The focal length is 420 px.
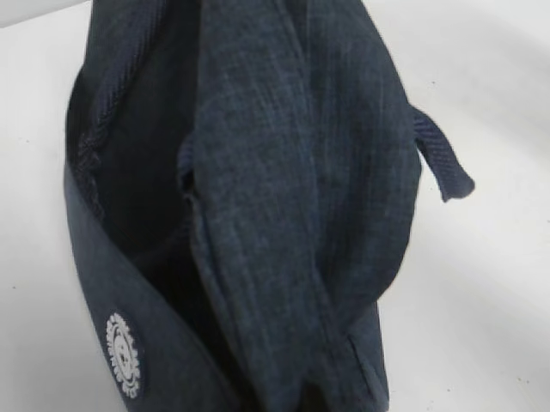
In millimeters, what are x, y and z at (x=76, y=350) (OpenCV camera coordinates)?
(-126, 100, 269)

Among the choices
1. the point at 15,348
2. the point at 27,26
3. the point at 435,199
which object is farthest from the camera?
the point at 27,26

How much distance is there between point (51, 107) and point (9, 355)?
0.700 feet

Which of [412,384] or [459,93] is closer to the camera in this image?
[412,384]

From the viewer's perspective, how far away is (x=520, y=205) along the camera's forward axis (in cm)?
35.9

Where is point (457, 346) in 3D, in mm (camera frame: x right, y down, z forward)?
(124, 105, 290)

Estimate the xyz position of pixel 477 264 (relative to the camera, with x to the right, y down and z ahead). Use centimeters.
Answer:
(15.4, 5.5, 32.6)

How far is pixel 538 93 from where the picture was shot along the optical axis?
440 mm

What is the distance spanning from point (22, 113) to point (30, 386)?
0.23 meters

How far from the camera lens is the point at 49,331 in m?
0.27

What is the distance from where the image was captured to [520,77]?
452 millimetres

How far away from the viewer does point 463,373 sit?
0.28 metres

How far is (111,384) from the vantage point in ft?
0.85

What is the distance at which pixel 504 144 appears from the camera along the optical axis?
0.40 meters

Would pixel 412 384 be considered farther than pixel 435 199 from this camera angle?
No

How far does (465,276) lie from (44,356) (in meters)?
0.29

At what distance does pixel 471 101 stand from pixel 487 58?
76 millimetres

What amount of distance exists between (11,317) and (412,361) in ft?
0.87

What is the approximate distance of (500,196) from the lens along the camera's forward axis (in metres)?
0.36

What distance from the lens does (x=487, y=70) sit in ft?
1.49

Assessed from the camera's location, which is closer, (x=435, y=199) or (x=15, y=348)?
(x=15, y=348)

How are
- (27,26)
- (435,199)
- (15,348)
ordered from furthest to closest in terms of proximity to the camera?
(27,26), (435,199), (15,348)

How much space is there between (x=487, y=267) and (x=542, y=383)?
8.3 cm
